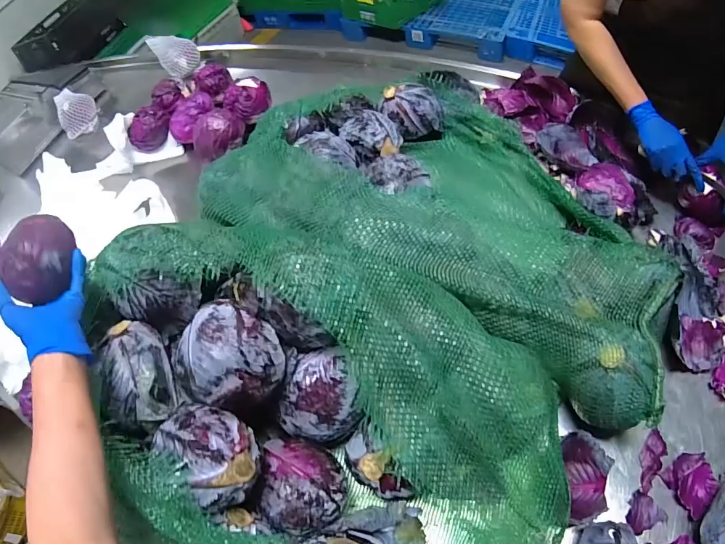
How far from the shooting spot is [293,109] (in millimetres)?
793

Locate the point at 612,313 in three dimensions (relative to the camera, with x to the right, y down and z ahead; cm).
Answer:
(33.0, 4.4, 52.0)

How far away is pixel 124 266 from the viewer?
1.646 feet

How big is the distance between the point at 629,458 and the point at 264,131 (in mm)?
801

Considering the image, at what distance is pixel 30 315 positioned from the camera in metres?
0.364

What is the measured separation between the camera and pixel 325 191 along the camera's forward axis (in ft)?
2.152

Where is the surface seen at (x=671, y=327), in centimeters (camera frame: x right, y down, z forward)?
(47.2, 6.7, 55.8)

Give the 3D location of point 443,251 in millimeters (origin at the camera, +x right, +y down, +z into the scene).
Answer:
(103, -27, 566)

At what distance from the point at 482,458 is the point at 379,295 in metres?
0.217

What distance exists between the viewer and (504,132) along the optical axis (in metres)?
0.807

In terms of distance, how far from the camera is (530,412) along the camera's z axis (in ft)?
1.514

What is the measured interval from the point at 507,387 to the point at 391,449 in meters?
0.146

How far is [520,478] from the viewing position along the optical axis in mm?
451

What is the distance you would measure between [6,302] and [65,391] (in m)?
0.143

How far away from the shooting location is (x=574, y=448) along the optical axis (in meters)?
0.535

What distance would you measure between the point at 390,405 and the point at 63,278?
39.7 centimetres

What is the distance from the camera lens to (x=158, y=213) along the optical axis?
87.9 cm

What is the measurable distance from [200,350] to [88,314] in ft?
0.699
